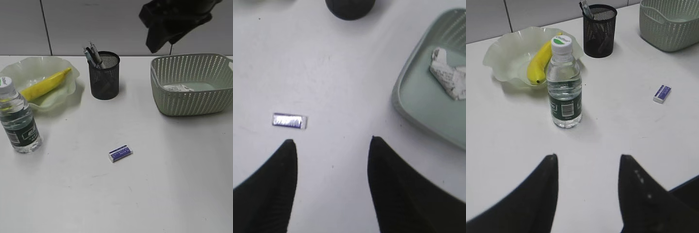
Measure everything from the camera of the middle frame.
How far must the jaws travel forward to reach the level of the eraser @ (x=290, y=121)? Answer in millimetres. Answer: 224 millimetres or so.
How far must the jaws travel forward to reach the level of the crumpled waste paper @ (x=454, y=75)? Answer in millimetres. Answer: 219 millimetres or so.
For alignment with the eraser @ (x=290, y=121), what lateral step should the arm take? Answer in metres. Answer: Best guess: 0.061 metres to the left.
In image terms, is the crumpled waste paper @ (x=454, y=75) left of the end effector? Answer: Nope
